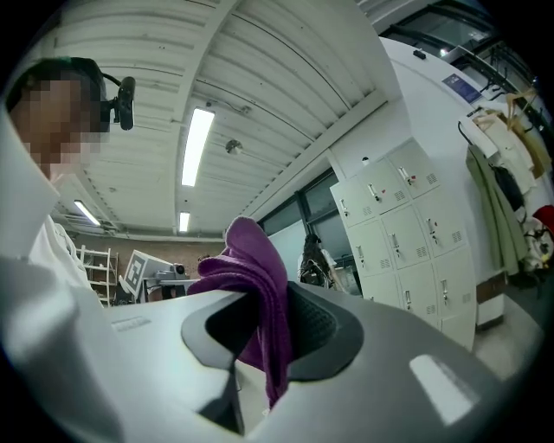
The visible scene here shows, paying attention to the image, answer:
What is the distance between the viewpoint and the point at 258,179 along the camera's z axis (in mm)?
2687

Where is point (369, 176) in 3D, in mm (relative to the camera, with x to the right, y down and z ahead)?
(866, -392, 1011)

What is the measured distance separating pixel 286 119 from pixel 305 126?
32.8cm

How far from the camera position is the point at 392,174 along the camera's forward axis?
2.783ft

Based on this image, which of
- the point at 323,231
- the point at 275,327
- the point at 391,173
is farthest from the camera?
the point at 323,231

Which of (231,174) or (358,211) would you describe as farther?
(231,174)

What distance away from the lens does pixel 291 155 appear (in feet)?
7.23

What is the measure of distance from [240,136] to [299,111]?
0.89m

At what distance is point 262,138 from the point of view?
5.802 feet

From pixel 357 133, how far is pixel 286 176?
4.747 feet

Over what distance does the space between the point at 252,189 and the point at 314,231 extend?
5.496ft

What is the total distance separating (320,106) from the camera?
4.573 feet

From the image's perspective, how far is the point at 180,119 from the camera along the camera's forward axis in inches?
44.16

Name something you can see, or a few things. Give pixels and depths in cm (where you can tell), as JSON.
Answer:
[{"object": "lockers", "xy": [406, 233]}, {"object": "cloth", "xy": [254, 277], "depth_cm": 9.2}]

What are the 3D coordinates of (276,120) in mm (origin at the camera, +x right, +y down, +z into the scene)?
(28, -1344, 1539)

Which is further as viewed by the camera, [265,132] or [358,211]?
[265,132]

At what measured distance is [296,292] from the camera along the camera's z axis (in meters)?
0.09

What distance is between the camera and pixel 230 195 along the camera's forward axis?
298.5 cm
